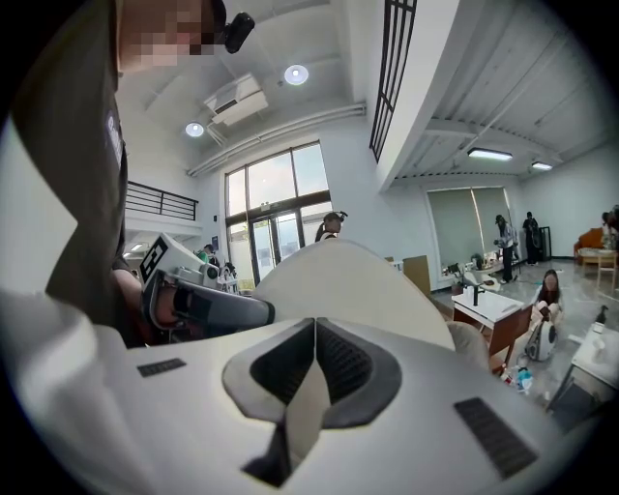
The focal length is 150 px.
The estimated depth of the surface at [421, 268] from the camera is 117.8 inches.
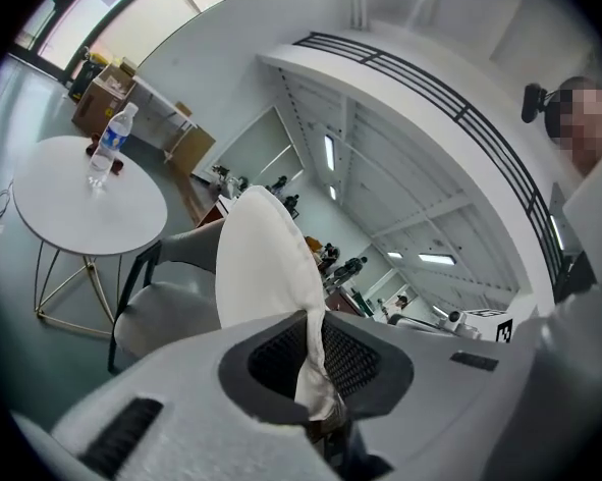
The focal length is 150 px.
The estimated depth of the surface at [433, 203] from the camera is 75.5 inches.
